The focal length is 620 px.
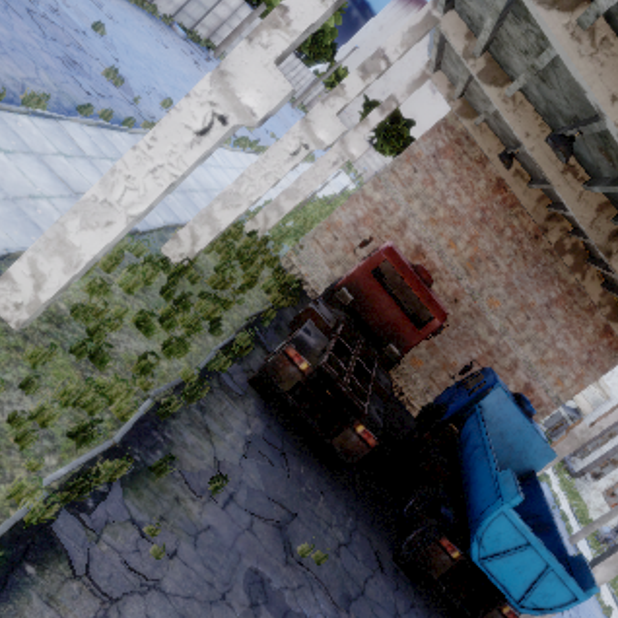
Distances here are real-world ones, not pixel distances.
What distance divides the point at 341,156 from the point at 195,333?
32.0 feet

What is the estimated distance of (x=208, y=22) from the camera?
42.5 m

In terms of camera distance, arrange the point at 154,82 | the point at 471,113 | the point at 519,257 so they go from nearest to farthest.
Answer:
the point at 471,113, the point at 519,257, the point at 154,82

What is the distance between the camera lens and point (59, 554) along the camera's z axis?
6.92 metres

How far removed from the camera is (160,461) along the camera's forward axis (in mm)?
8921

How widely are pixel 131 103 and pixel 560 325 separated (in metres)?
15.6

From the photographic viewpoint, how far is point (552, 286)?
20908 millimetres

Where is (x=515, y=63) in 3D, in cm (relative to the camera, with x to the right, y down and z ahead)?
(398, -459, 1181)

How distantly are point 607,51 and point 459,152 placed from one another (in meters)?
13.8

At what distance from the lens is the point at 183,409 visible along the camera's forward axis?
10875 mm

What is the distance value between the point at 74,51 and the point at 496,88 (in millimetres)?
12874

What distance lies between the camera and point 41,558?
6.74m

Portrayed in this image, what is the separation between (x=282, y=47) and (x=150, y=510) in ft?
19.8

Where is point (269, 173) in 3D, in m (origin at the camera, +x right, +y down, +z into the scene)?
(-0.71, -2.82, 14.12)

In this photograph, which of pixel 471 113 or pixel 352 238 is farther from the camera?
pixel 352 238

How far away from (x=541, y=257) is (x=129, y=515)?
1694cm

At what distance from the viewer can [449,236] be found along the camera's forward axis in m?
21.2

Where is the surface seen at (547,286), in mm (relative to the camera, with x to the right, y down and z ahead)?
(8425, -771, 20943)

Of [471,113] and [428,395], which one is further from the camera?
[428,395]

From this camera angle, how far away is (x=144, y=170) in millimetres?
8360

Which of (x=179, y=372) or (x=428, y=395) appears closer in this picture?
(x=179, y=372)

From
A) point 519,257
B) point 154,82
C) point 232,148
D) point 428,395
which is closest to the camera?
point 519,257

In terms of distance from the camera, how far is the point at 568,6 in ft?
23.4
